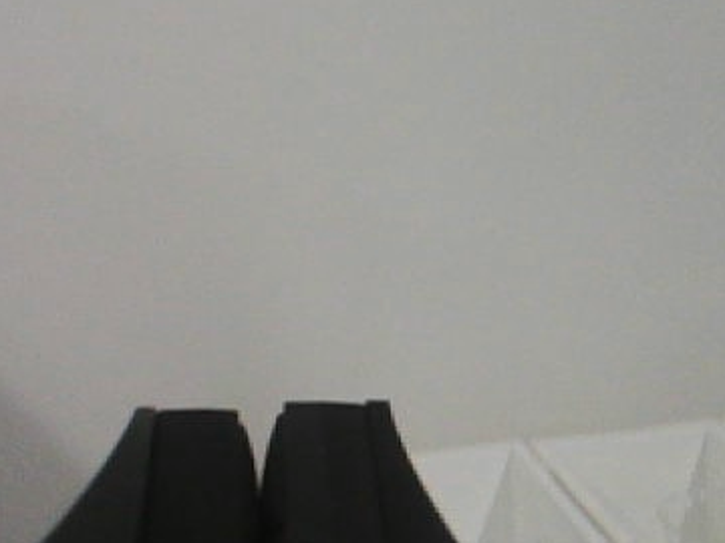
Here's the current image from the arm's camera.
Find the distance between the surface at (278, 264) and the camera. A rough figure will do. -> 32 inches
Find the depth of the surface at (701, 521). A rough figure will do. -> 32 inches
Tell me how far it is between the surface at (288, 459) and the surface at (701, 521). A rough figure will do. -> 31 inches
Not the pixel distance, the real one: how far is the surface at (607, 529) from the surface at (278, 264)? A rough figure will do. -> 12 inches
Length of the straight line joining the surface at (401, 59) and the surface at (111, 224)? A rough figure will do. -> 11 inches
Let me know how far beyond the surface at (305, 461) the surface at (607, 529) sits along the viewing direction. A rough figure will do. -> 23 inches
The surface at (401, 59) or the surface at (288, 459): which one is farther away from the camera? -> the surface at (401, 59)
Quick one: depth of the surface at (111, 224)? A rough figure will do. -> 31 inches
